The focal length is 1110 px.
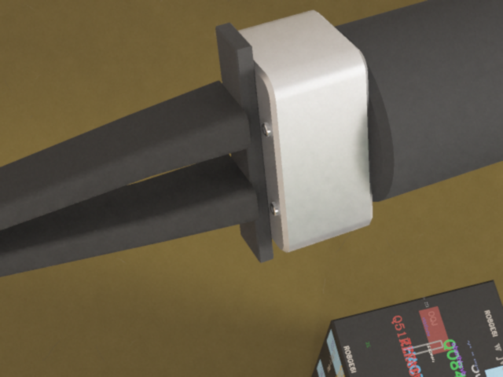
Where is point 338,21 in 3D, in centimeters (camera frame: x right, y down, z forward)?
(4.9, -9.4, 62.5)

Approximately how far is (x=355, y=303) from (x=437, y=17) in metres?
0.207

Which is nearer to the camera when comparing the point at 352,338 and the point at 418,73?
the point at 418,73

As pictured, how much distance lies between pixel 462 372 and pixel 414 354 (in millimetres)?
19

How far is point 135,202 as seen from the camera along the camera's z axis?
0.395 m

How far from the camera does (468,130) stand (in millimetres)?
394

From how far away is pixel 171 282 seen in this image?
1.871ft

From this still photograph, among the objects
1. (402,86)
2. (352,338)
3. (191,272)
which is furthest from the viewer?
(191,272)

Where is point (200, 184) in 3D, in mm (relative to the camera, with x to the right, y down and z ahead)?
(-19, -2, 401)

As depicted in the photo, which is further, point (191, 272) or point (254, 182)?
point (191, 272)

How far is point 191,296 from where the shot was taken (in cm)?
56.8

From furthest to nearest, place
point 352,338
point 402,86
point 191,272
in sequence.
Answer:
point 191,272
point 352,338
point 402,86

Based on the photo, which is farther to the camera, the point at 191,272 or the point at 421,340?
the point at 191,272

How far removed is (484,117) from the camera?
394mm

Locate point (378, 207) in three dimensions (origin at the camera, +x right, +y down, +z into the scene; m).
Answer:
(0.067, 0.010, 0.586)

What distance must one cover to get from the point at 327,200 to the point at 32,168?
10.4 centimetres

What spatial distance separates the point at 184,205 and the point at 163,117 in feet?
0.105

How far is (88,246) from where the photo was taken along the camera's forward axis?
1.253 ft

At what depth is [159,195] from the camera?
0.398m

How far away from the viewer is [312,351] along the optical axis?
55.9cm

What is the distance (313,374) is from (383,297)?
0.069 m

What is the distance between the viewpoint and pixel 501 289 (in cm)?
57.2

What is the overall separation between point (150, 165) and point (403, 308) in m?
0.120
